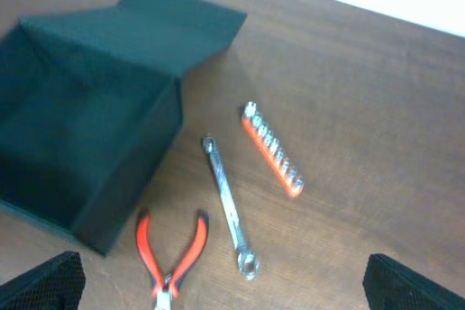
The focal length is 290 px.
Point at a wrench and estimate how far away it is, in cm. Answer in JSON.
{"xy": [249, 262], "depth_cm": 29.0}
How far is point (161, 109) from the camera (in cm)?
28.8
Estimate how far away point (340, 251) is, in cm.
30.3
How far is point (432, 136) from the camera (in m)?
0.384
